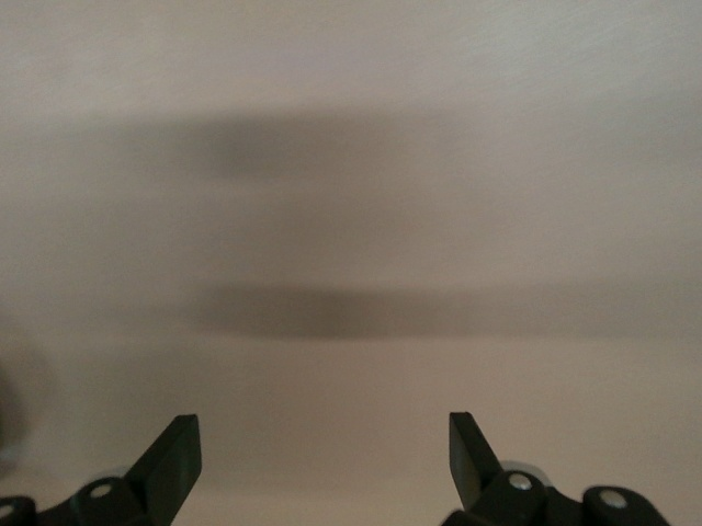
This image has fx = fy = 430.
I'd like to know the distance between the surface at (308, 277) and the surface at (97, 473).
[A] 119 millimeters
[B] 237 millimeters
B
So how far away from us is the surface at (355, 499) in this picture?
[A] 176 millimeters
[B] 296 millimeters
B
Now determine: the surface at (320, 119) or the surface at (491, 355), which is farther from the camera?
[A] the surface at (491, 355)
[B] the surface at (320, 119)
A
